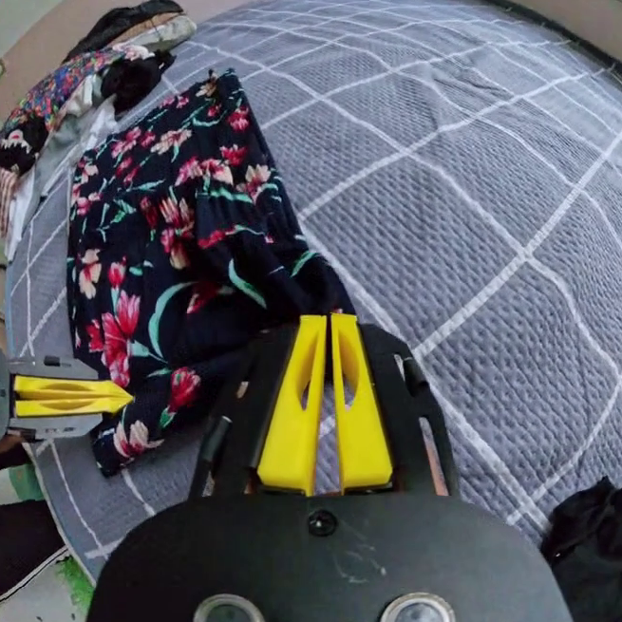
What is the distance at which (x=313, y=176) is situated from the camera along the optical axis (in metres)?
0.28

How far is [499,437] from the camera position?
0.16 meters

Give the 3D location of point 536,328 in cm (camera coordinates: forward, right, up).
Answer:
(17.9, 19.5, -1.4)

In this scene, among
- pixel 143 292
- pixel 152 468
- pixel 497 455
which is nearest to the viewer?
pixel 497 455

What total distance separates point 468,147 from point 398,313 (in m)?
0.23

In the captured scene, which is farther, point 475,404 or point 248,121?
point 248,121

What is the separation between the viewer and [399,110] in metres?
0.29

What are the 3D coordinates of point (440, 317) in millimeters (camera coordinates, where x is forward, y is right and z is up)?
(203, 106, -5)

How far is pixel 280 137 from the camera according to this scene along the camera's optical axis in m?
0.31

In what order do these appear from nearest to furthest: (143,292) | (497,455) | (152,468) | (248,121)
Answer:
(497,455)
(152,468)
(143,292)
(248,121)

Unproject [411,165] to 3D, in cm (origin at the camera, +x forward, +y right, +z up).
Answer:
(25.6, 10.7, 16.2)

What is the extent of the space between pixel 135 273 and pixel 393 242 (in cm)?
27.2

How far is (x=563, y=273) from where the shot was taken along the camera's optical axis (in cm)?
18.5

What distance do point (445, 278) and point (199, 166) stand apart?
0.32 metres

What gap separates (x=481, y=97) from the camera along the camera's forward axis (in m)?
0.28

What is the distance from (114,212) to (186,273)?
196mm

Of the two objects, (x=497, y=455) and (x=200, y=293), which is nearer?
(x=497, y=455)

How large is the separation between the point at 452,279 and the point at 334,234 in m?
0.12

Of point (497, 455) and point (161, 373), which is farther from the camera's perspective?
point (161, 373)

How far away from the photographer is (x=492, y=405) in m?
0.17

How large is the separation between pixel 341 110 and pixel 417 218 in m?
0.21

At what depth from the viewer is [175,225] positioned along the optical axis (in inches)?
10.51

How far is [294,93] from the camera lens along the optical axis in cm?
33.8
